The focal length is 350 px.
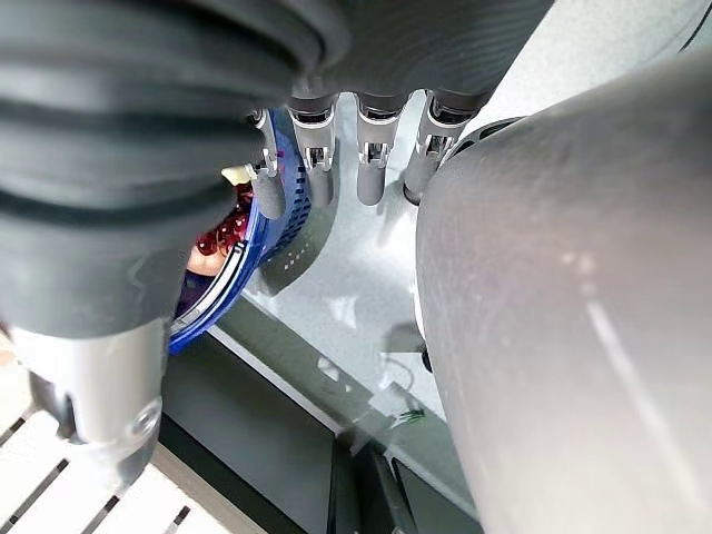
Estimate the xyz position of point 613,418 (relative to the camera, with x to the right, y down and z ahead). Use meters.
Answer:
(0.049, 0.024, 0.063)

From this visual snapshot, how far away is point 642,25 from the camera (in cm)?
54.2

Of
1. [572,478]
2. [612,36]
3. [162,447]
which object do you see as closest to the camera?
[572,478]

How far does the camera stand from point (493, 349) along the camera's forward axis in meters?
0.093

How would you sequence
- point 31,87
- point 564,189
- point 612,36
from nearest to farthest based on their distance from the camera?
point 31,87 → point 564,189 → point 612,36

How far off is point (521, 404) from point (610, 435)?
1.9cm

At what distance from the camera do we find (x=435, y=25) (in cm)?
6.8

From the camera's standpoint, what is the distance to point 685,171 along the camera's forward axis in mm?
65

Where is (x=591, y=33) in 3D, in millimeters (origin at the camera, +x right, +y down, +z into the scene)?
(396, -398, 556)

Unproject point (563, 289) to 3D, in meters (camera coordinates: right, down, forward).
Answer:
(0.049, 0.001, 0.078)

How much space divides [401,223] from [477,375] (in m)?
0.598

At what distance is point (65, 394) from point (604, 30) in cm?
79.6

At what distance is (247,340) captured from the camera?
77.7cm

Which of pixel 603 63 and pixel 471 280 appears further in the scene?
pixel 603 63

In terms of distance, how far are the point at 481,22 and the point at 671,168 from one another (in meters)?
0.046

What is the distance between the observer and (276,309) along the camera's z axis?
0.751 m

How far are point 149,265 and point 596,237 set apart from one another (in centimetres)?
8.8

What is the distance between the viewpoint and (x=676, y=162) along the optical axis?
67 millimetres

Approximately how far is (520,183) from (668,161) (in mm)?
36

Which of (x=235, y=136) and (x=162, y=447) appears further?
(x=162, y=447)

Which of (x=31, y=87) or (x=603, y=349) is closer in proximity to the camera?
(x=31, y=87)

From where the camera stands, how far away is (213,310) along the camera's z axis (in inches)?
14.93

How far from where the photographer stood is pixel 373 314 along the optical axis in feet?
2.364
